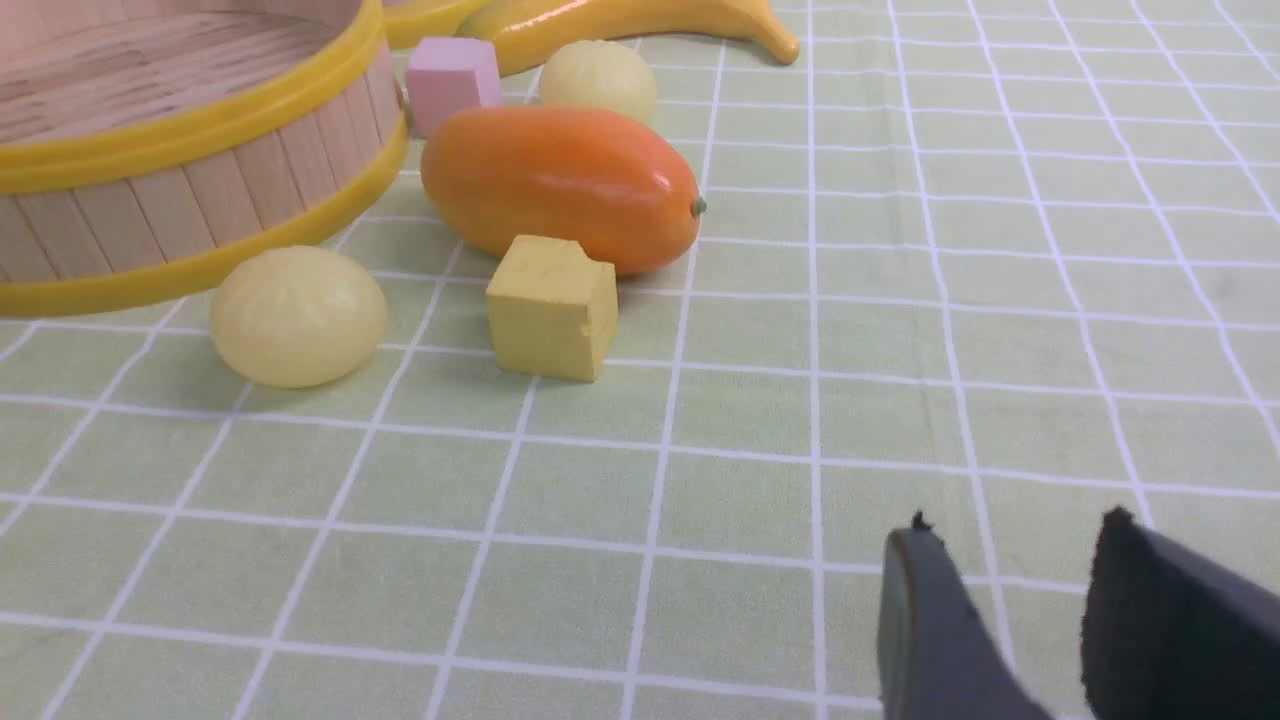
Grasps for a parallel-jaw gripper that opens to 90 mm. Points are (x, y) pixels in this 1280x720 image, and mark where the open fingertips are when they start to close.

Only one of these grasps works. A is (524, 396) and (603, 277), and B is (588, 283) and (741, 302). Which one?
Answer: A

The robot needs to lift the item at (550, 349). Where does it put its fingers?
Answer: [[482, 319], [637, 341]]

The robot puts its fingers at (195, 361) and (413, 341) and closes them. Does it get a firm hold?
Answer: Yes

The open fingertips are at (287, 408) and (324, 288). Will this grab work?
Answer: Yes

